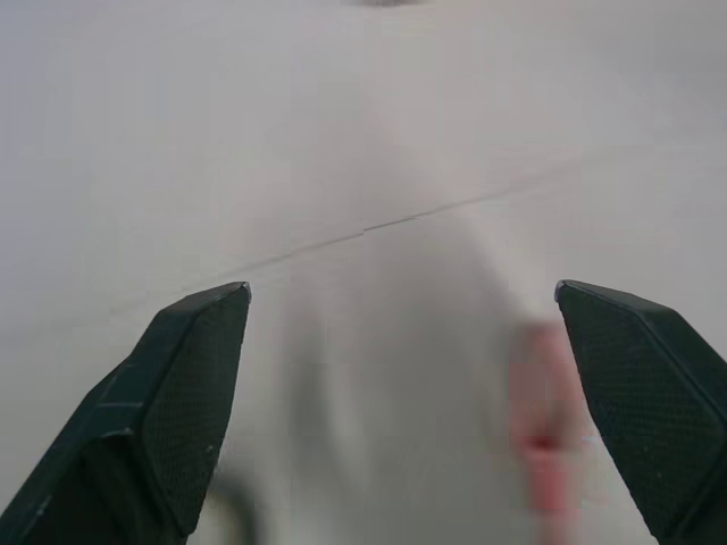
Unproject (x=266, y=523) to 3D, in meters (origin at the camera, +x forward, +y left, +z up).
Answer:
(0.139, 0.030, -0.078)

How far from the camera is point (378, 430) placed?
0.503 feet

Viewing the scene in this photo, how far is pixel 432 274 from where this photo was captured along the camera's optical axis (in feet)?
0.629

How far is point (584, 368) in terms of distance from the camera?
0.090m

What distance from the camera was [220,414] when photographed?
0.082m

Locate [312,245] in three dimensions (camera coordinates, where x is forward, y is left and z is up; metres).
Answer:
(0.209, 0.024, 0.013)

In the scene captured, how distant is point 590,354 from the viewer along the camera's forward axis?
0.289 feet

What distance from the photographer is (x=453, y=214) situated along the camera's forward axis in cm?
21.0

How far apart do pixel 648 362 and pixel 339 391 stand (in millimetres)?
112

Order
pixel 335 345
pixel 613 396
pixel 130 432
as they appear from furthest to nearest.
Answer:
pixel 335 345 > pixel 613 396 > pixel 130 432

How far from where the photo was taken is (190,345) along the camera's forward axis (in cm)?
6.9

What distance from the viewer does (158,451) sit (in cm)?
6.0

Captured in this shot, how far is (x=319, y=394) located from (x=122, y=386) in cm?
10.8

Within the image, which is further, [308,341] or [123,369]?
[308,341]

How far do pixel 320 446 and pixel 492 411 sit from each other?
0.059m

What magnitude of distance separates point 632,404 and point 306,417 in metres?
0.111

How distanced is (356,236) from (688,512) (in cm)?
16.4

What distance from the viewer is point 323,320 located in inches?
7.21

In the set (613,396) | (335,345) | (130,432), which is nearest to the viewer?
(130,432)

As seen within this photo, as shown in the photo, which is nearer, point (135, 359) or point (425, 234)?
point (135, 359)

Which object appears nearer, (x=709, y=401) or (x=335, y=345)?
(x=709, y=401)

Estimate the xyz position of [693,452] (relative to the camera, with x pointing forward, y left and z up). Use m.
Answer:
(0.060, -0.045, -0.024)
